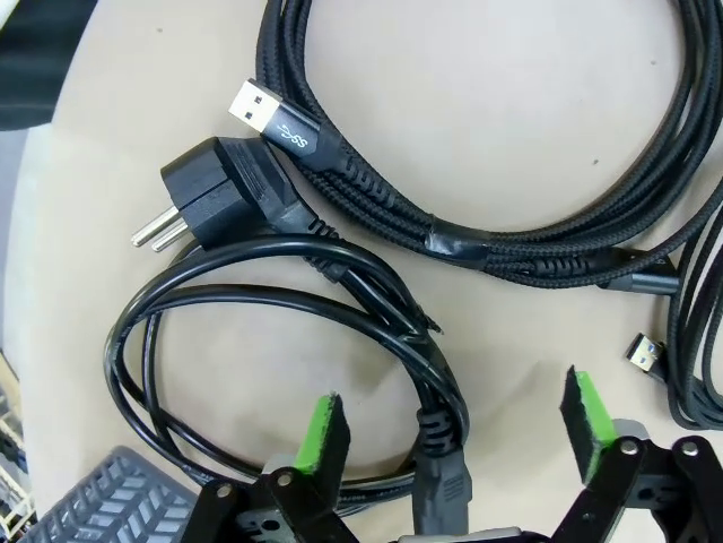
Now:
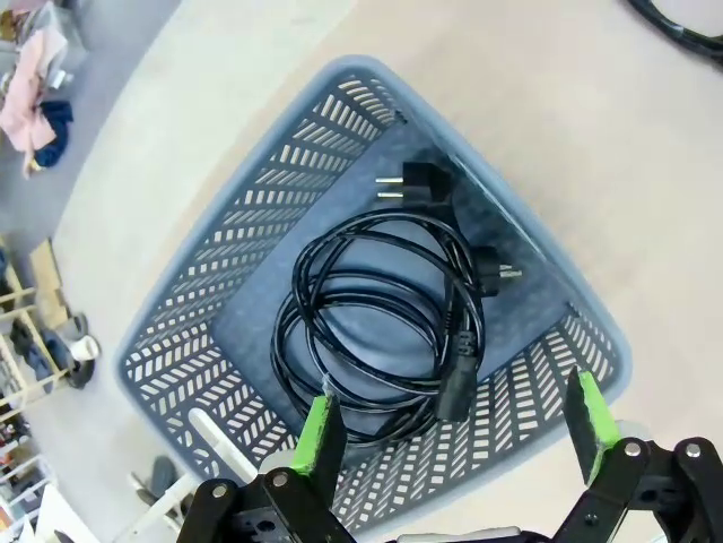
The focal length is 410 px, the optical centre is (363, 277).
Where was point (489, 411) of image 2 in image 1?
out of view
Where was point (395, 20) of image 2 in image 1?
[53, 326]
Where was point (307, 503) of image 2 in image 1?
on the gripper
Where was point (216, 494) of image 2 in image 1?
on the gripper
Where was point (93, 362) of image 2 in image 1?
hidden
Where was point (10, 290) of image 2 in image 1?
out of view
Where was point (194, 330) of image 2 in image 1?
out of view
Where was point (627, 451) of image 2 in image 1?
on the gripper
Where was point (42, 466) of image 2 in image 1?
out of view
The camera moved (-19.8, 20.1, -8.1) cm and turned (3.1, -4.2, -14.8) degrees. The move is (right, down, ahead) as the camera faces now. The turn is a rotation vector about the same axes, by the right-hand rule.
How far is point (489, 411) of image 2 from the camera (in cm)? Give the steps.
In image 1: out of view, so can't triangulate
Estimated depth ≈ 26.7 cm
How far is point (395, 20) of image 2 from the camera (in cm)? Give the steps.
In image 1: (53, 326)
Lens distortion: too large to triangulate
Estimated depth ≈ 28.6 cm
